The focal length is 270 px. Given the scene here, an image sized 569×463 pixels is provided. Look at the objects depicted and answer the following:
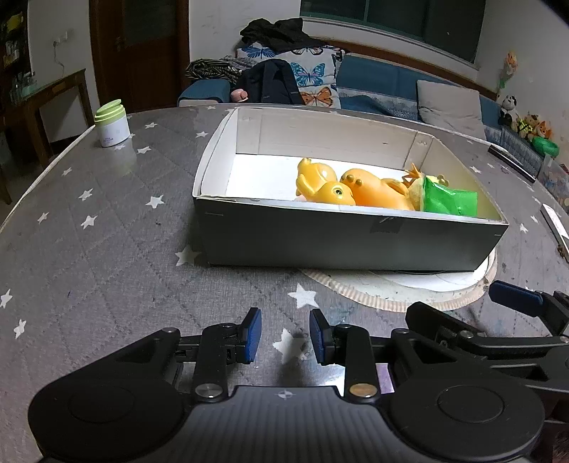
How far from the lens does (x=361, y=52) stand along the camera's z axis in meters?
1.654

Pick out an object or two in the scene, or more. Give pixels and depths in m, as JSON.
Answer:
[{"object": "dark cardboard box", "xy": [341, 242], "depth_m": 0.196}, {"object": "yellow toy", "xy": [318, 183], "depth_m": 0.215}, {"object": "green lid", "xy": [110, 111], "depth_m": 0.343}]

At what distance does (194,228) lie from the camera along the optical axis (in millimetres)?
251

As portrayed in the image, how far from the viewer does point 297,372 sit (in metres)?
0.166

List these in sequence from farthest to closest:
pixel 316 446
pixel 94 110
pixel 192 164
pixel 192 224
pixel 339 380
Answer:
1. pixel 94 110
2. pixel 192 164
3. pixel 192 224
4. pixel 339 380
5. pixel 316 446

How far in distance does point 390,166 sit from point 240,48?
5.034 ft

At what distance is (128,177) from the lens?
30.9 centimetres

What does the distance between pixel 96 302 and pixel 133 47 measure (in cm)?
237.8

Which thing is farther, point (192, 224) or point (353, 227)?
point (192, 224)

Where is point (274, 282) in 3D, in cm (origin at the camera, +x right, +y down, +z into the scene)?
(-1.0, 2.6, 21.5)

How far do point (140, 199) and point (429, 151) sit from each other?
0.396 meters

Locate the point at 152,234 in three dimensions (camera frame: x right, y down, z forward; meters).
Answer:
(-0.135, -0.017, 0.242)

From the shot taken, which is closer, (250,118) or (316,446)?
(316,446)

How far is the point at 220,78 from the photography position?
1.202 metres

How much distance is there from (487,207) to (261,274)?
24.5cm

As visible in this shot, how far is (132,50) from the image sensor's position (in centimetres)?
142.2

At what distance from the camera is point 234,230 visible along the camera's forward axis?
0.608 ft

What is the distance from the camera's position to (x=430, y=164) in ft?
1.076
